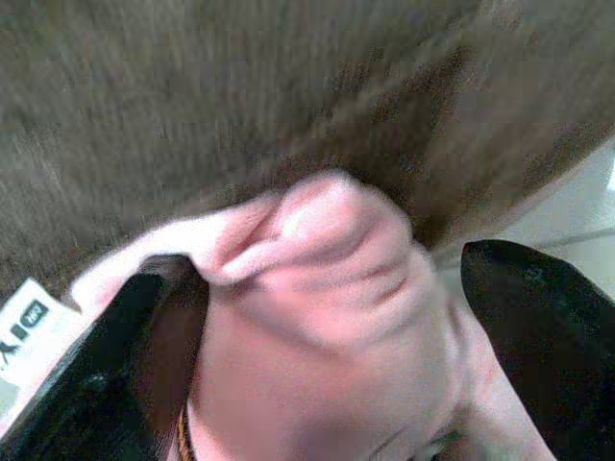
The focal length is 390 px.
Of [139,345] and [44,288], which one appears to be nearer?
[139,345]

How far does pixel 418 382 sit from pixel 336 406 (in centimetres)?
2.6

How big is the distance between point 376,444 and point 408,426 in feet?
0.045

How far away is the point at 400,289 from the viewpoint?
0.102m

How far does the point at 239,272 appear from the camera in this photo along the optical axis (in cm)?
9.0

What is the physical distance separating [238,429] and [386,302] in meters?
0.049

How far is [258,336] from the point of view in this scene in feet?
0.324

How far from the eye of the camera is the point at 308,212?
87 millimetres

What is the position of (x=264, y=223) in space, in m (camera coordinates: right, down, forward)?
(-0.010, -0.001, 0.089)

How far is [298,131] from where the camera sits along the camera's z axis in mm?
82

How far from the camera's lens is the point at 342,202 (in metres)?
0.086

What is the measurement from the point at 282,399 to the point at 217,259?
0.041 metres

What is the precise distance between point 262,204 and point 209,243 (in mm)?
15

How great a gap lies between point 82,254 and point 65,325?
0.019 meters

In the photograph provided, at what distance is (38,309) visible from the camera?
10.0 centimetres

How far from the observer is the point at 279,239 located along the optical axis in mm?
89

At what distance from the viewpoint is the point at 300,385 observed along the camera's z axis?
99mm

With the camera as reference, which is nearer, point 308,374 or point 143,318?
point 143,318

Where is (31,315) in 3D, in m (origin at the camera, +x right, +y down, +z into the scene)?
(-0.073, 0.023, 0.102)

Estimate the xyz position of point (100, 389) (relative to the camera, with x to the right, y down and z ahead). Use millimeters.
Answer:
(-32, 25, 60)

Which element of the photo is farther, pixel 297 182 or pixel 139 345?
pixel 297 182
